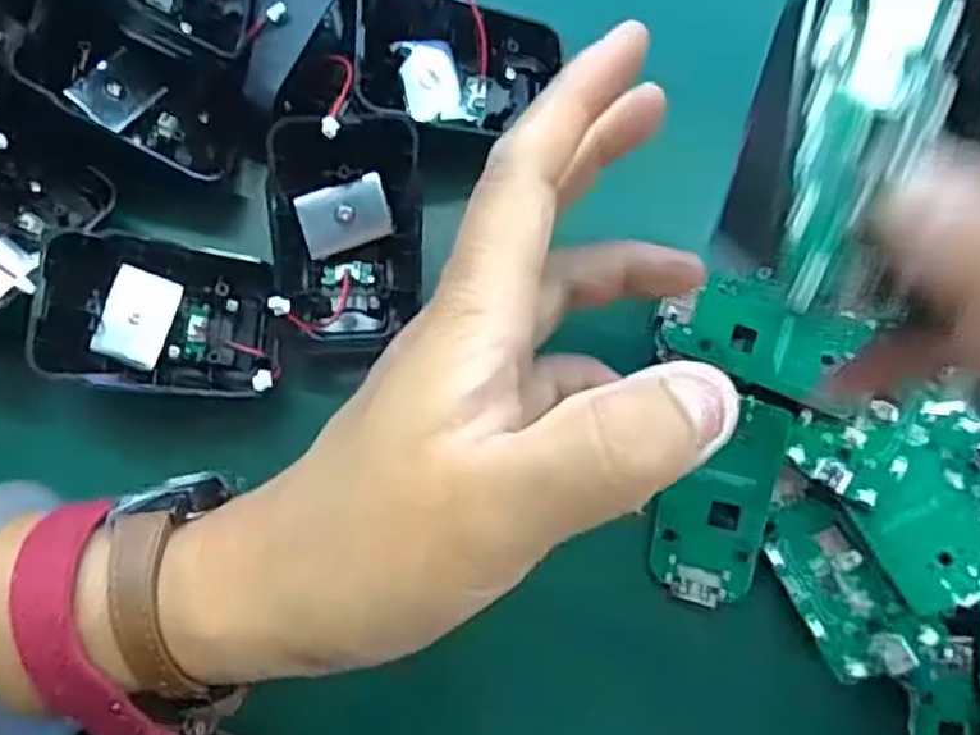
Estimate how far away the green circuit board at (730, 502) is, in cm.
25.4
